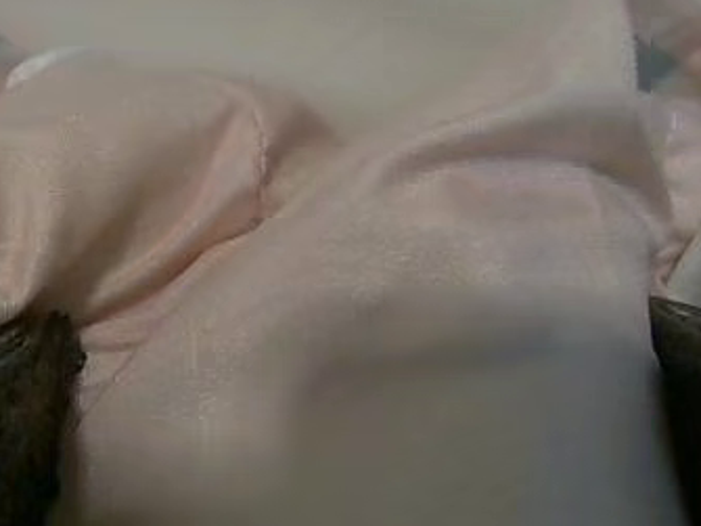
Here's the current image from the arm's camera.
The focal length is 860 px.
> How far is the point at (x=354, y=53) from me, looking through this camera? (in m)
0.175 meters
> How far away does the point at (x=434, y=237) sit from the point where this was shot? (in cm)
9.9 centimeters
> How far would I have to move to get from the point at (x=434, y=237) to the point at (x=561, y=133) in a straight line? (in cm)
2.4 centimeters
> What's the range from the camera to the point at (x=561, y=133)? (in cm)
10.9 centimeters
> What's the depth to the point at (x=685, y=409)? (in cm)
9.4 centimeters
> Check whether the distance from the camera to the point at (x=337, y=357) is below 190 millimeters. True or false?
true
